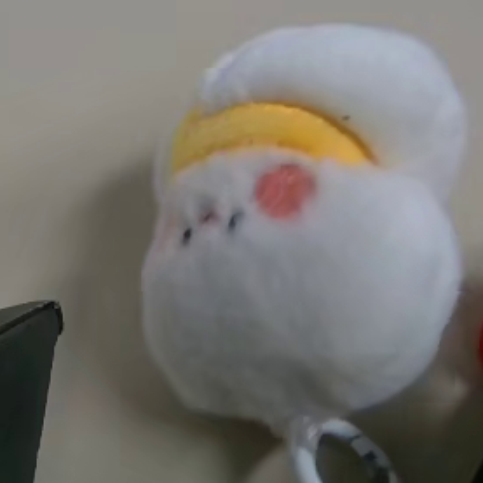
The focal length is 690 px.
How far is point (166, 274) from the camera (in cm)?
10.3
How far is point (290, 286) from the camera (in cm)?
9.5
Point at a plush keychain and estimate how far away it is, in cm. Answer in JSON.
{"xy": [306, 243], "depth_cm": 9.5}
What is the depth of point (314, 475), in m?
0.108
